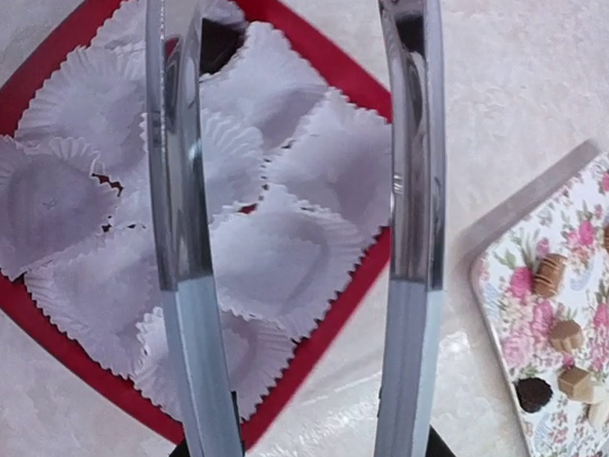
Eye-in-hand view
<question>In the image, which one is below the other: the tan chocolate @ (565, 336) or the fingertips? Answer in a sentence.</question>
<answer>The fingertips appear below the tan chocolate @ (565, 336) in the image.</answer>
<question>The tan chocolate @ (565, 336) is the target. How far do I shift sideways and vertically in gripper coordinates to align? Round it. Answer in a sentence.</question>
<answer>It's 20 centimetres to the right and 11 centimetres down in the gripper's frame.</answer>
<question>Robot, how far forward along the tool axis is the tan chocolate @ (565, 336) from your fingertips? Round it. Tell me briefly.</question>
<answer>About 12 centimetres, forward only.</answer>
